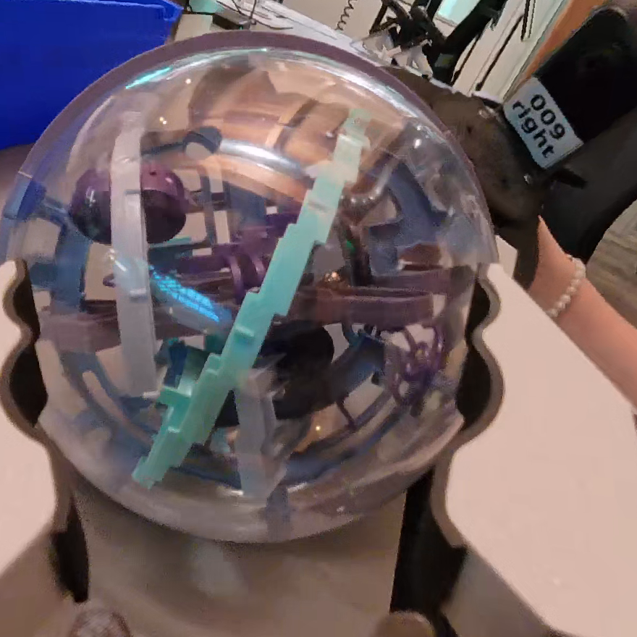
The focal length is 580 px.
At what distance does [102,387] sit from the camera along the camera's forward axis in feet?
0.479

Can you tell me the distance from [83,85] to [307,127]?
13.20 inches

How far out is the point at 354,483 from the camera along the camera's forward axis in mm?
159

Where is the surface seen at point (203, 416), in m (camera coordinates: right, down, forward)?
(-0.028, 0.023, 0.134)

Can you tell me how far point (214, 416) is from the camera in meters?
0.135

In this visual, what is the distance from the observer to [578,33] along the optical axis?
0.260 metres

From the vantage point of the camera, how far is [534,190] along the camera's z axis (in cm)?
30.8

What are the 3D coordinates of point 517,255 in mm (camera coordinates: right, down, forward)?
(90, -30, 288)

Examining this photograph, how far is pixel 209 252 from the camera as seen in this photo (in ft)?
0.459

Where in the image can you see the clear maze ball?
(249, 292)

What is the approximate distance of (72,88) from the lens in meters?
0.401

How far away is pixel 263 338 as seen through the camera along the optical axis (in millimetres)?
132
